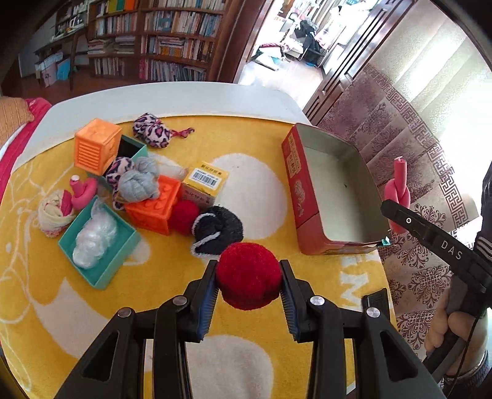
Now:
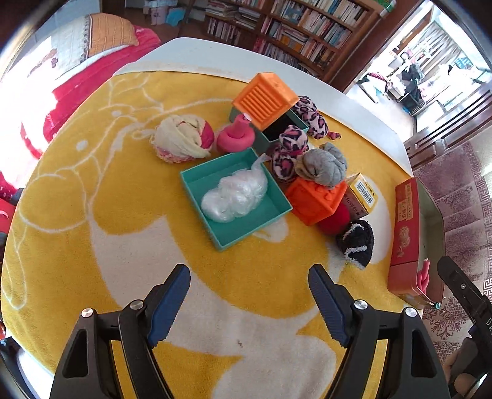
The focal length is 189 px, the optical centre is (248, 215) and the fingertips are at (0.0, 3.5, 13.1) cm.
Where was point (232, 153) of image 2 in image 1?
[83, 209]
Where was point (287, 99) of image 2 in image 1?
[100, 141]
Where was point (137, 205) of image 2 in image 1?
[50, 277]
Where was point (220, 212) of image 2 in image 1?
[84, 261]
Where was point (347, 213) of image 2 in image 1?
[194, 207]
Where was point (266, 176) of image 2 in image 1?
[109, 214]
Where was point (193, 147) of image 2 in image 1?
[58, 219]
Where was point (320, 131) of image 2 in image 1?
[161, 139]
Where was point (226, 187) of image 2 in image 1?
[80, 242]
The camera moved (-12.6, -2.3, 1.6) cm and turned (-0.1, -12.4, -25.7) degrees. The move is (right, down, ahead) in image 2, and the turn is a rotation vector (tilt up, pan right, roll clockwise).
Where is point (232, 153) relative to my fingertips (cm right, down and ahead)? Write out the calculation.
Match in image 1: (83, 209)
Lens distortion: too large to triangulate
Estimated depth ≈ 19.6 cm
Right of the camera ≈ -1.8 cm
Down from the camera ≈ -6.7 cm
From the fingertips = (right, down, depth) - fingertips = (-1.8, -6.7, 19.6) - (0.0, 3.5, 13.1) = (-1.8, -10.2, 6.5) cm
Between the fingers? no
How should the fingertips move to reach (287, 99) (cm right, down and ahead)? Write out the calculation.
Match in image 1: (100, 141)
Lens distortion: too large to triangulate
Estimated depth ≈ 17.6 cm
Right of the camera ≈ 4.2 cm
Down from the camera ≈ -12.8 cm
From the fingertips = (right, down, depth) - fingertips = (4.2, -12.8, 17.6) - (0.0, 3.5, 13.1) = (4.2, -16.3, 4.5) cm
Between the fingers? no
